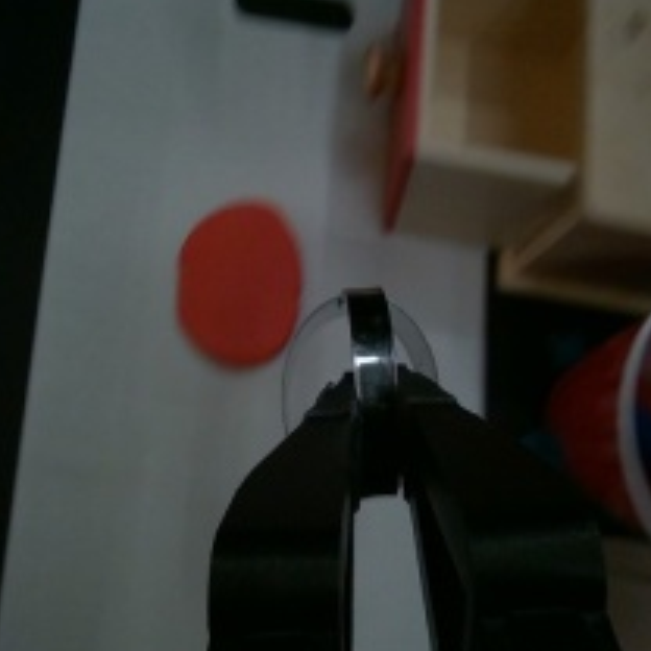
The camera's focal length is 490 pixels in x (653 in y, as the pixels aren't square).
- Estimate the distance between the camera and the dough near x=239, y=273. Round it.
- 0.29 meters
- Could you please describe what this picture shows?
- The picture shows a dimly lit view of a black gripper holding a transparent circular object over a pale surface, with a flat, rounded red item to the left and an open wooden compartment with a red front at the upper right.
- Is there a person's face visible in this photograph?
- No, there is no face visible in the photograph.
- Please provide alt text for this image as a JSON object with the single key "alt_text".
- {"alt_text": "A dark gripper holding a clear round object above a pale surface, near a flat red shape and an open wooden drawer."}
